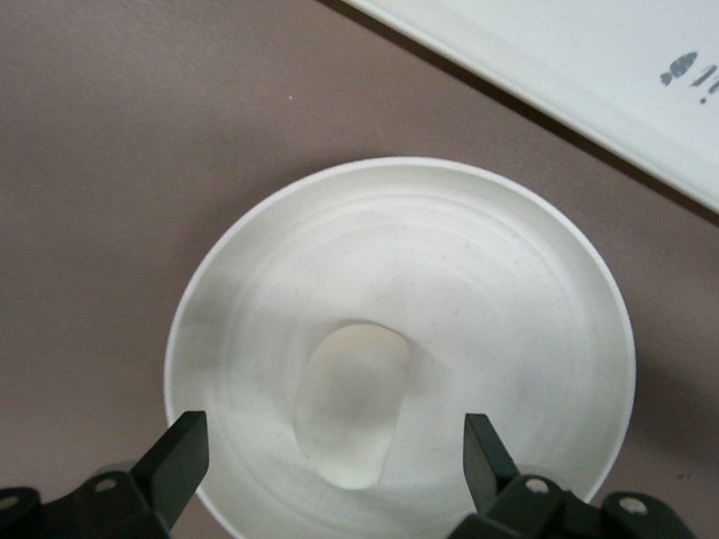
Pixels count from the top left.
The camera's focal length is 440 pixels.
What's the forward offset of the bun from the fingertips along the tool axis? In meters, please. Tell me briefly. Still 0.024 metres.
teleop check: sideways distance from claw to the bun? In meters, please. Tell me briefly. Approximately 0.005 metres to the right.
